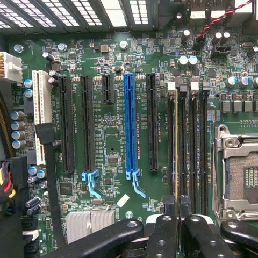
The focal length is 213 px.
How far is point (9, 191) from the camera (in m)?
0.16
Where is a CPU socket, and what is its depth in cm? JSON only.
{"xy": [253, 175], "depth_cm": 20.7}
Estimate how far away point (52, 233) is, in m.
0.21
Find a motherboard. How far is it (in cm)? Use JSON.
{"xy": [111, 134], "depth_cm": 20.7}
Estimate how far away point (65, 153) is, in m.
0.20
